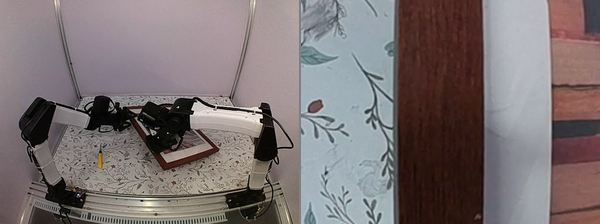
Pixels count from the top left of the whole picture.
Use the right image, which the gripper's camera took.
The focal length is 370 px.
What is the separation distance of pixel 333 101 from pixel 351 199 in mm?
62

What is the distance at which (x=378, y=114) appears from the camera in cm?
22.0

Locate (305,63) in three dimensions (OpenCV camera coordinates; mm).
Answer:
(-92, -32, 224)

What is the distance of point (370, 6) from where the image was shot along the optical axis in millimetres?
221

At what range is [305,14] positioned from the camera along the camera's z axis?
0.22m

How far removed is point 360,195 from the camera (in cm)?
22.0

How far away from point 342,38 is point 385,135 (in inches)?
2.61

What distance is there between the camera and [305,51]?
0.22 metres

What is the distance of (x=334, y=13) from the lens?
0.729 ft

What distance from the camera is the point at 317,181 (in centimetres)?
22.3

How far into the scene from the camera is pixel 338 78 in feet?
0.73

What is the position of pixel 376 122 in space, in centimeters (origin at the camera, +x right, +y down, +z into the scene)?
(-4.4, 0.6, 22.0)

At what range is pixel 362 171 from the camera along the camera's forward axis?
220 millimetres

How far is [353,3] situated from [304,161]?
0.344ft

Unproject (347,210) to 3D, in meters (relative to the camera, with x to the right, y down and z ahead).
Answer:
(-0.065, 0.061, 0.221)
